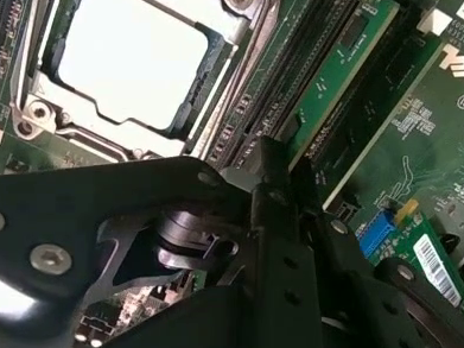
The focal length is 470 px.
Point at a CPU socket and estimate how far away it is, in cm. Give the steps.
Position in the image: (148, 30)
Opposite edges: (26, 16), (257, 61)
Size in pixels = sqrt((257 - 26)**2 + (61 - 16)**2) = 235 px
Actual size ~ 7.9 cm
Depth = focal length * actual size / size in pixels = 470 * 7.9 / 235 = 15.8 cm
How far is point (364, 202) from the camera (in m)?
0.190
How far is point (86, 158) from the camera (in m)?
0.187
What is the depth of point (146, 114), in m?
0.169
